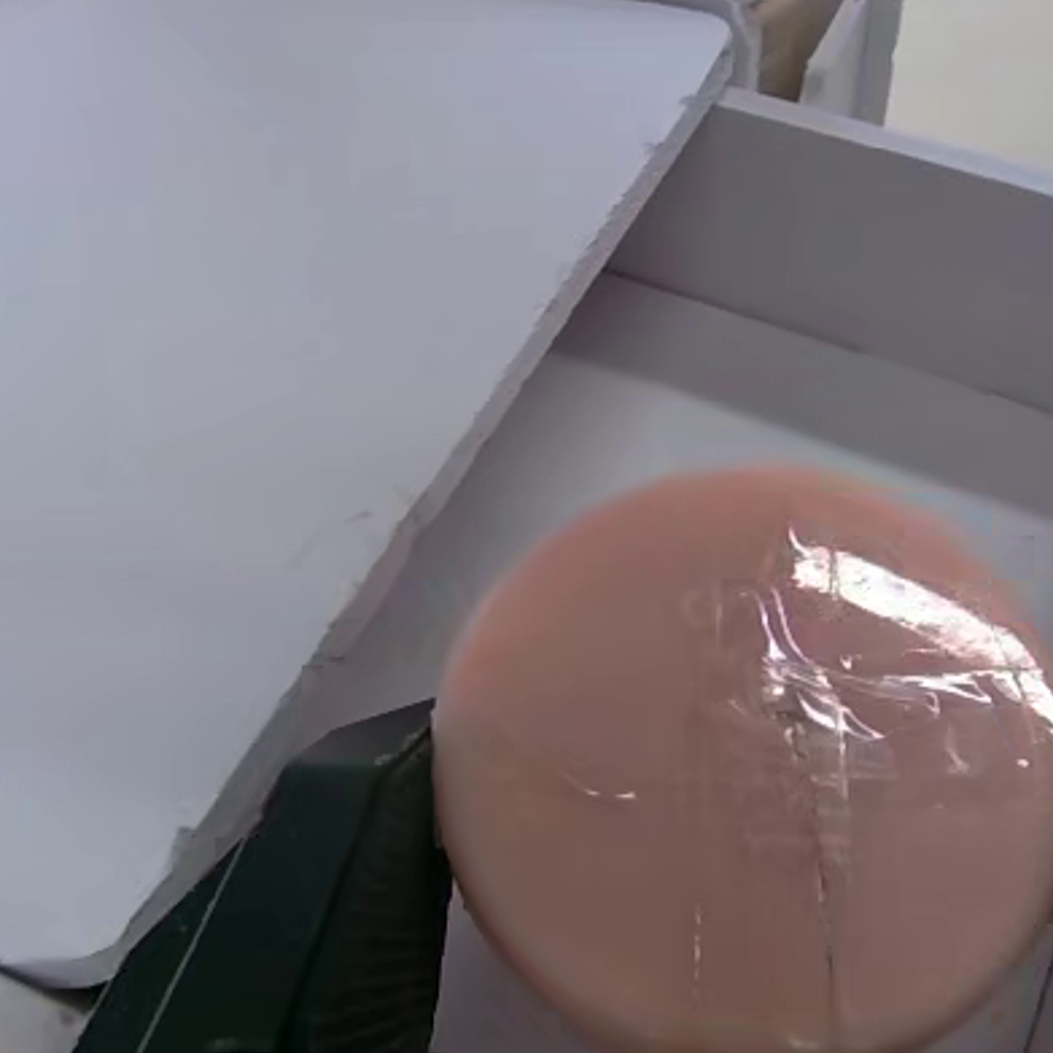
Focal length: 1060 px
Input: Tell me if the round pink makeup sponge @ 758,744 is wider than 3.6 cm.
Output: yes
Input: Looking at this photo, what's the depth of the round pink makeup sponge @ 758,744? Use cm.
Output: about 8.1 cm
